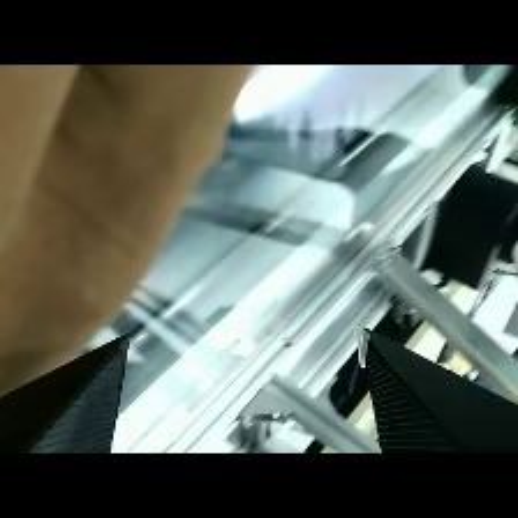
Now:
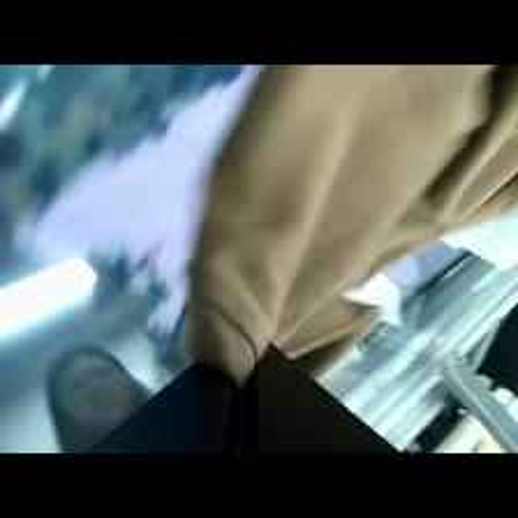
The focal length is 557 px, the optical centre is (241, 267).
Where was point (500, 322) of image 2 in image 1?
[438, 206]
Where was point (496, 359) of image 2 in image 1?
[440, 249]
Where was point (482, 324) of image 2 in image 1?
[416, 210]
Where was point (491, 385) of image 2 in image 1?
[440, 280]
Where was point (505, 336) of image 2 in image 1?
[447, 221]
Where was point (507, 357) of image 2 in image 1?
[451, 245]
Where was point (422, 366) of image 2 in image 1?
[348, 261]
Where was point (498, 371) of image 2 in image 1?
[443, 262]
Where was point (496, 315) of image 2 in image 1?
[430, 199]
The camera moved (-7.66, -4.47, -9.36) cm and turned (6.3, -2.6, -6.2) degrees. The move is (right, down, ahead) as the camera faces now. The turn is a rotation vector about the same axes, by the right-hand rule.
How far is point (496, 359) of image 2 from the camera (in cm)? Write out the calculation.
Same point in image 1: (440, 249)
Lens distortion: small
Without the rotation = (440, 249) rotated by (-6.3, 2.6, 6.2) degrees = (467, 334)
Shift in x = 467 - 496 = -29 px
Pixels from centre = 467 - 241 = 226 px
Depth = (focal length · move right - pixels from centre · move ahead) / shift = (557 · (-7.66) - 226 · (-9.36)) / (-29) = (-4266.62 - (-2115.36)) / (-29) = -2151.26 / (-29) = 74.2 cm
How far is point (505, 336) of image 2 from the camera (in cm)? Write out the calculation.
Same point in image 1: (447, 221)
Lens distortion: small
Without the rotation = (447, 221) rotated by (-6.3, 2.6, 6.2) degrees = (477, 306)
Shift in y = 306 - 336 = -30 px
Pixels from centre = 306 - 267 = 39 px
Depth = (focal length · move down - pixels from centre · move ahead) / shift = (557 · (-4.47) - 39 · (-9.36)) / (-30) = (-2489.79 - (-365.04)) / (-30) = -2124.75 / (-30) = 70.8 cm
